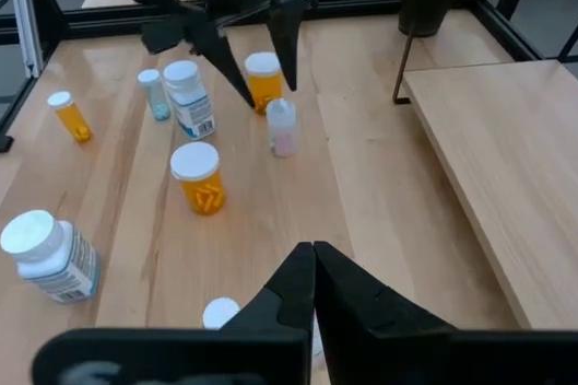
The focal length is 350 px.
**Question:** Q: lateral offset of the bottle at <48, 247> from the end effector's fingertips. (in centimetres) Round it.
**Answer:** left: 19 cm

**Question:** is it lined up with the white cap at <196, 155> within 5 cm or not
Answer yes or no.
**Answer:** no

**Question:** Please tell me the depth of the white cap at <196, 155> as seen from the camera. (in centimetres) Round it.
**Answer:** 33 cm

**Question:** i need the depth for the bottle at <48, 247>
(in centimetres) Round it.
**Answer:** 27 cm

